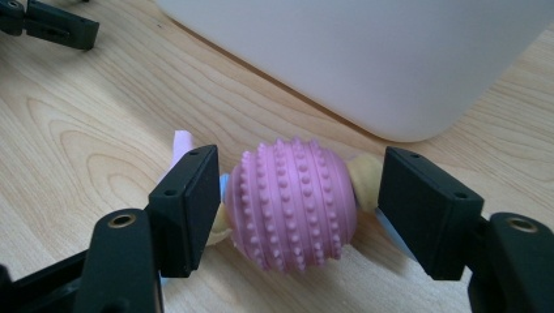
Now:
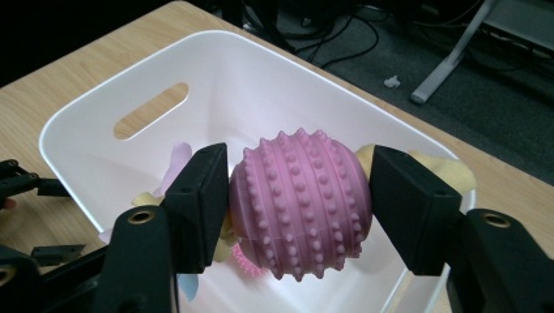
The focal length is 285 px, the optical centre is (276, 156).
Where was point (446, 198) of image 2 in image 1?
on the gripper
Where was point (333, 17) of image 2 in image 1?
out of view
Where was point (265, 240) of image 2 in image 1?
moved
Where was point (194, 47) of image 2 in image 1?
out of view
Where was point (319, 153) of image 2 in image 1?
moved
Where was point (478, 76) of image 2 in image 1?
out of view
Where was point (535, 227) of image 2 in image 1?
out of view
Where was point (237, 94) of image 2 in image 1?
out of view
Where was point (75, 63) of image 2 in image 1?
out of view
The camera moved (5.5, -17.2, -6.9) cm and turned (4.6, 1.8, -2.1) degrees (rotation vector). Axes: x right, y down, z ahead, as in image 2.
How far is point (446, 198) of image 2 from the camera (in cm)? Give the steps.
Match in image 1: it moves with the camera, so can't triangulate
Depth ≈ 7.0 cm
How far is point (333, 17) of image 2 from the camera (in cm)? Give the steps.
Match in image 1: out of view, so can't triangulate
Depth ≈ 165.6 cm
